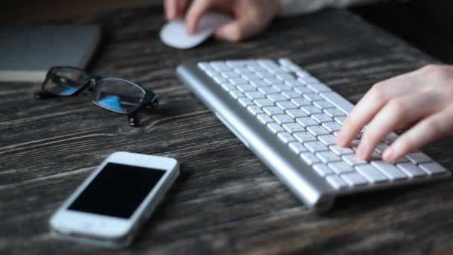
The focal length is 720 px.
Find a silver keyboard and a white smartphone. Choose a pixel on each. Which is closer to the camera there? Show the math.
Silver keyboard: pixel (298, 128), depth ~ 61.9 cm
White smartphone: pixel (115, 200), depth ~ 55.4 cm
Compare the depths: 55.4 < 61.9
Closer to the camera: white smartphone
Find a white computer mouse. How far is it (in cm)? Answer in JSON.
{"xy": [186, 40], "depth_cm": 84.2}
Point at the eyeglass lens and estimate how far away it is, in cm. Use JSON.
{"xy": [118, 95], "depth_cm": 70.8}
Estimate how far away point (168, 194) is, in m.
0.580
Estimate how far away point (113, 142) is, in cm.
64.4
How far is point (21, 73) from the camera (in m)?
0.744
